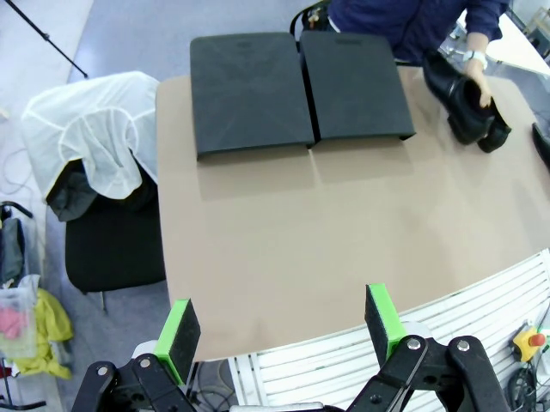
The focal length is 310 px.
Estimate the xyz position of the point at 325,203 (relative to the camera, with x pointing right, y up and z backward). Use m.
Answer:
(0.091, 0.014, -0.586)

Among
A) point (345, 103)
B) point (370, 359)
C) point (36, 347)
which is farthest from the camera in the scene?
point (36, 347)

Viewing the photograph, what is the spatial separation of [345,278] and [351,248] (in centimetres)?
5.8

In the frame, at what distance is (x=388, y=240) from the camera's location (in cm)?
57.4

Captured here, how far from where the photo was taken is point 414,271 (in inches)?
21.97

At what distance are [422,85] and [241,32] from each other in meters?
1.755

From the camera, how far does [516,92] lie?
82.8 centimetres

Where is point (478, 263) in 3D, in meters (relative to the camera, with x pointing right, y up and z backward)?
(0.440, -0.113, -0.580)

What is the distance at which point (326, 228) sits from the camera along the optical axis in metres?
0.569

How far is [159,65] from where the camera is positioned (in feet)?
6.101

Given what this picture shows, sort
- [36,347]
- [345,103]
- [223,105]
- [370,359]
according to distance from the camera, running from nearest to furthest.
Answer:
[223,105], [345,103], [370,359], [36,347]

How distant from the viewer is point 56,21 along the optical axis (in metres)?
2.005

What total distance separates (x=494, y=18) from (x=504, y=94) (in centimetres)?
33.9

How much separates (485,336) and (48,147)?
140.7cm

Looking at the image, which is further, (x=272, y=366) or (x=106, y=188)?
(x=106, y=188)

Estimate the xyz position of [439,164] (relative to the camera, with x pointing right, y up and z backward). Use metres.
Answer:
(0.377, 0.109, -0.655)

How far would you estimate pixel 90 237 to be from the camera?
0.998m

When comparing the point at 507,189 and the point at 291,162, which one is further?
the point at 507,189

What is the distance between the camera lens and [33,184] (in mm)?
1477

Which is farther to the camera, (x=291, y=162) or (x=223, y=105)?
(x=291, y=162)

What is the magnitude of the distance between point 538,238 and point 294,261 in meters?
0.674

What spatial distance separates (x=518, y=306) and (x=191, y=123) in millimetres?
1004

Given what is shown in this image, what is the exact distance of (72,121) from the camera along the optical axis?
0.811 m
